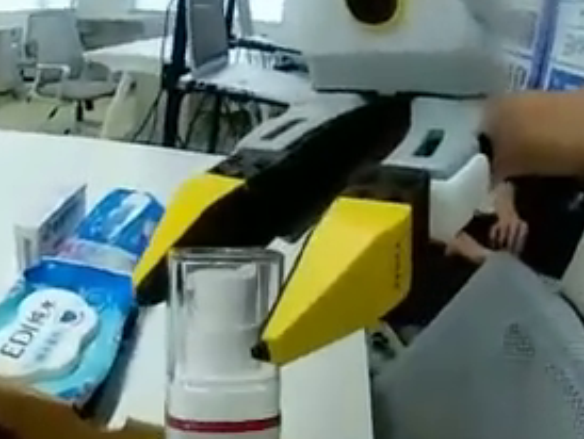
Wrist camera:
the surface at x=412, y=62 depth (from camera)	16.5 cm
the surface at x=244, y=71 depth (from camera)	109.5 cm
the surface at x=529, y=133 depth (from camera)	22.5 cm
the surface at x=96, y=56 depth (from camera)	200.7 cm
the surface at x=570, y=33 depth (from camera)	179.9 cm
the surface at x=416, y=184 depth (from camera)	11.9 cm
